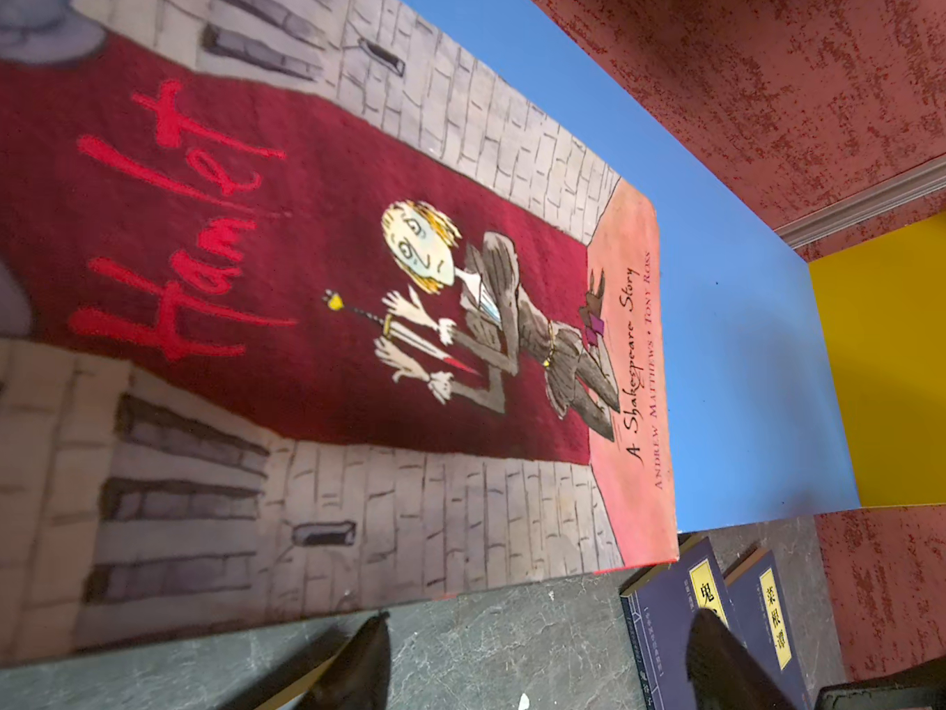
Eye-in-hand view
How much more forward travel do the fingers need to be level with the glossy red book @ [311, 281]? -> 3.2 centimetres
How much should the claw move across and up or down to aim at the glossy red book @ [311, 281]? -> left by 4.5 centimetres, up by 6.0 centimetres
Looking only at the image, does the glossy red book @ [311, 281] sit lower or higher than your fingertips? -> higher
